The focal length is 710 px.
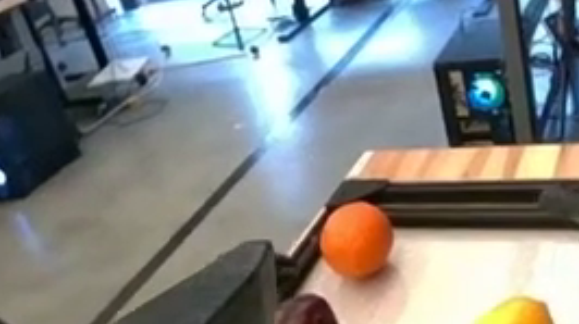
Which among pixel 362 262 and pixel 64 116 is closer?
pixel 362 262

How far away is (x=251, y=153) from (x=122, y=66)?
1934mm

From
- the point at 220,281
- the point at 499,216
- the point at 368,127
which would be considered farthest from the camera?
the point at 368,127

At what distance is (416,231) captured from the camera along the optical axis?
2.501 ft

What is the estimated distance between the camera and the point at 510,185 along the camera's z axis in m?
0.771

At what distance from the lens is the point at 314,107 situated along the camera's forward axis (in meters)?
3.584

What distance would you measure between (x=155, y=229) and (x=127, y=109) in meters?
1.640

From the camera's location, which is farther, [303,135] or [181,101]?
[181,101]

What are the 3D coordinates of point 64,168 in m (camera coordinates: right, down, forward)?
(-1.143, 0.032, 3.773)

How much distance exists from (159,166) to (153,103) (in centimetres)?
98.7

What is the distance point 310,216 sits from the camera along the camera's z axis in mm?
2626

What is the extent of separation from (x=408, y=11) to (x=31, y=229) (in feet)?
8.894

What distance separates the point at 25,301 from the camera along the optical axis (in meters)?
2.654

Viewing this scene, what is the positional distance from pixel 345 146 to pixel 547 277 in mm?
2459

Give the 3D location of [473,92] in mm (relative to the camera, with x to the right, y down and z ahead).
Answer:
(628, -237, 2342)

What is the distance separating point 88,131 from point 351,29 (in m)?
1.757

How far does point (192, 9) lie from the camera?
5.465 meters

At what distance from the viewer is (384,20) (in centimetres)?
461.4

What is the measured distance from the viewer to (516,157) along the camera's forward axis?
2.735ft

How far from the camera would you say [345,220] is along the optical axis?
2.315 ft

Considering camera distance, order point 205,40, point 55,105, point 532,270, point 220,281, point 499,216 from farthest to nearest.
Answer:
point 205,40, point 55,105, point 499,216, point 532,270, point 220,281

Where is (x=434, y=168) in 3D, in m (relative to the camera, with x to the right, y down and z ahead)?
(0.184, 0.008, 0.874)

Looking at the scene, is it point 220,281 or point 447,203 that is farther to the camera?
point 447,203
